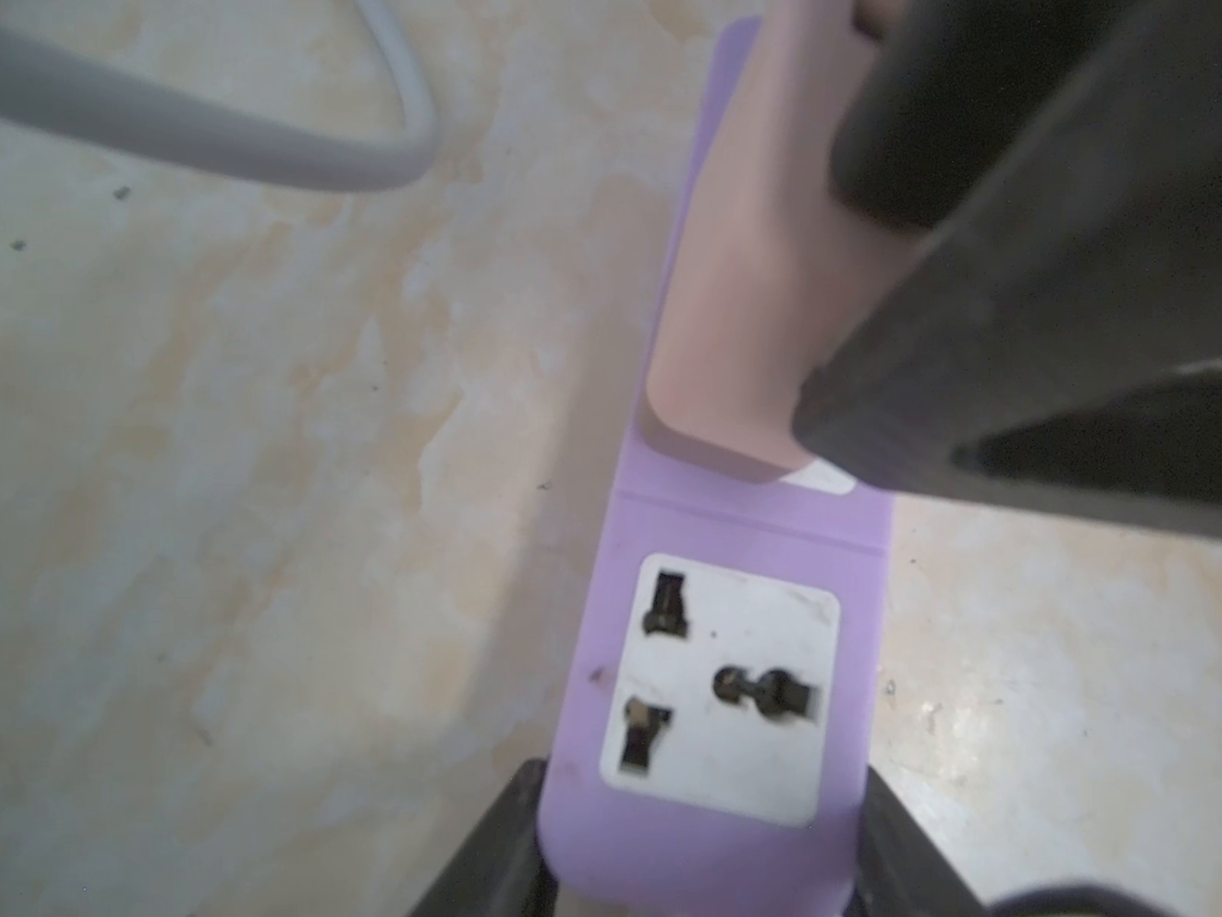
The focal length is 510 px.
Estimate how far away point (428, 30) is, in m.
0.130
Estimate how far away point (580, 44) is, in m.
0.135
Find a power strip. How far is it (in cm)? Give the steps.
Pixel: (722, 524)
Opposite edges: (577, 641), (872, 707)
Apparent size = sqrt((872 - 577)^2 + (707 - 641)^2) = 302 px
Real size ≈ 4.2 cm
Depth = focal length * real size / apparent size = 510 * 4.2 / 302 = 7.1 cm
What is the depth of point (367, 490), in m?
0.104
